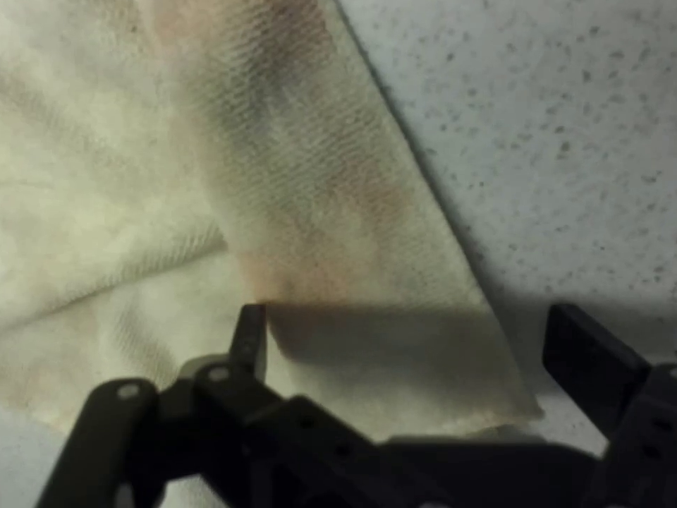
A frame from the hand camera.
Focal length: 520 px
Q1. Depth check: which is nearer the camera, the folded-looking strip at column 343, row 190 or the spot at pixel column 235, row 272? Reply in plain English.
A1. Of the folded-looking strip at column 343, row 190 and the spot at pixel column 235, row 272, nearest the camera position is the folded-looking strip at column 343, row 190.

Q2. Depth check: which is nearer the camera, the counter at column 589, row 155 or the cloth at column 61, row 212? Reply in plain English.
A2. Of the counter at column 589, row 155 and the cloth at column 61, row 212, nearest the camera position is the counter.

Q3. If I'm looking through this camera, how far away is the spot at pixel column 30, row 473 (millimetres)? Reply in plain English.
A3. Relative to the camera, the spot at pixel column 30, row 473 sits at a depth of 298 mm.

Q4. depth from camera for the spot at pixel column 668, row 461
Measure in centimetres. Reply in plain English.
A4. From the lens, the spot at pixel column 668, row 461 is about 8.6 cm away.

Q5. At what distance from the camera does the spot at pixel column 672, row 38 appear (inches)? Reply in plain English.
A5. From the viewpoint of this photo, the spot at pixel column 672, row 38 is 4.6 in away.

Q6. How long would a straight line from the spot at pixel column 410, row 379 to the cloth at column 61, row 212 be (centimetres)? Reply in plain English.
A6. distance from the spot at pixel column 410, row 379 to the cloth at column 61, row 212 is roughly 13.3 cm

